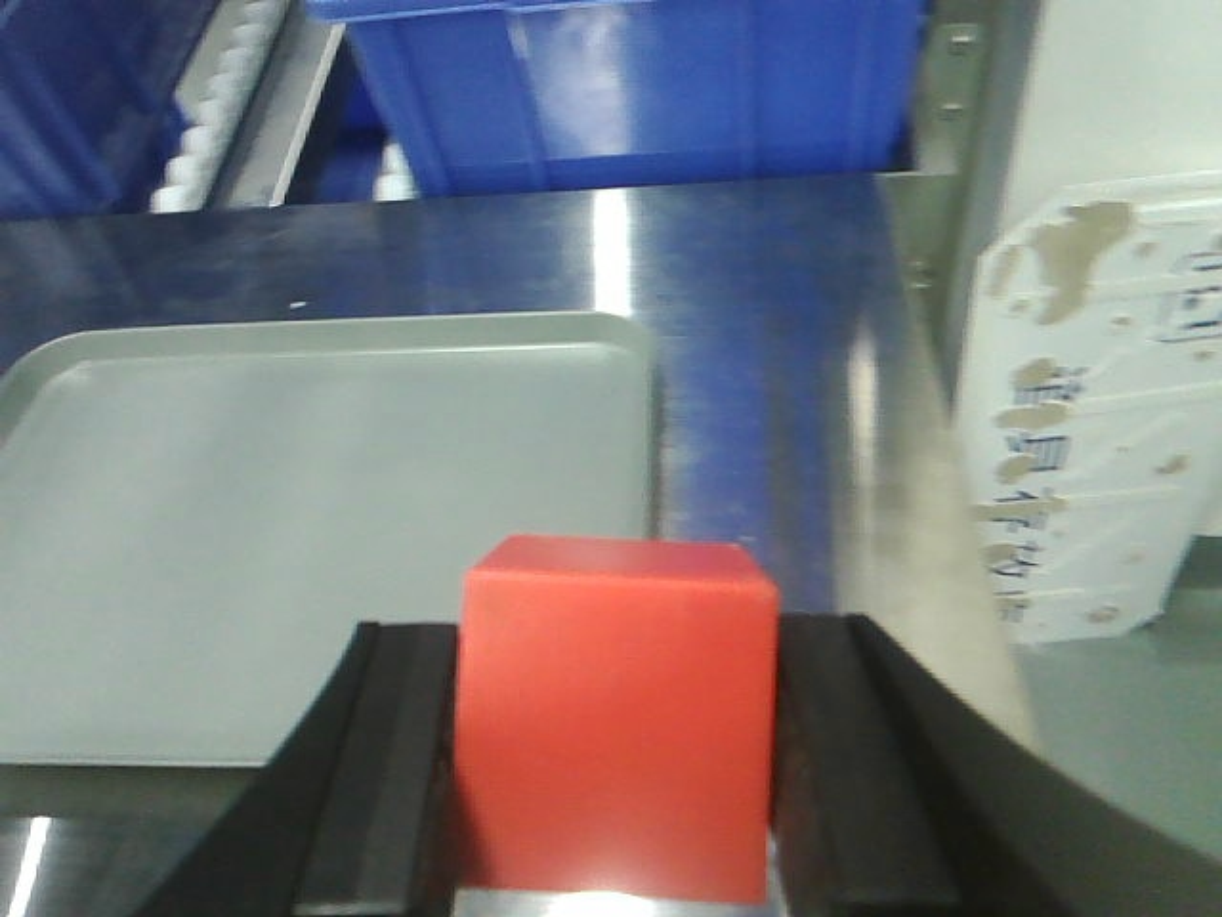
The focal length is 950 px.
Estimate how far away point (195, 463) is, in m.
0.46
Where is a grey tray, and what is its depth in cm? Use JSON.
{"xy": [226, 491], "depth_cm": 44.5}
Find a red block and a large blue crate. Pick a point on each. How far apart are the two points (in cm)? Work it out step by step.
Red block: at (617, 660), depth ~ 9.7 cm
Large blue crate: at (503, 94), depth ~ 56.2 cm
Difference in the image plane ~ 22.9 cm
Depth difference = 56.2 - 9.7 = 46.5 cm
Total distance = sqrt(difference in the image plane**2 + depth difference**2) = sqrt(22.9**2 + 46.5**2) = 51.8 cm
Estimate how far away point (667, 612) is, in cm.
9.7
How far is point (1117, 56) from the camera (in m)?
0.73
